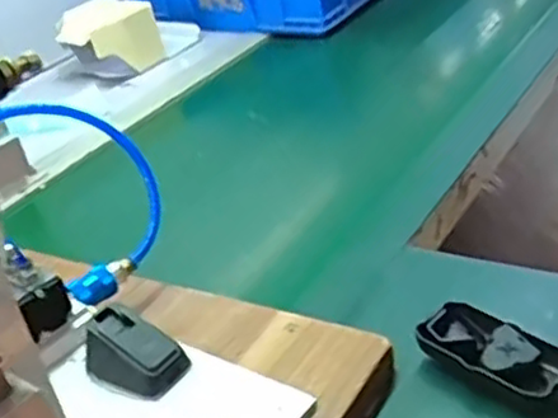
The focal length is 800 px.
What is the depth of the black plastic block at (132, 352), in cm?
53.0
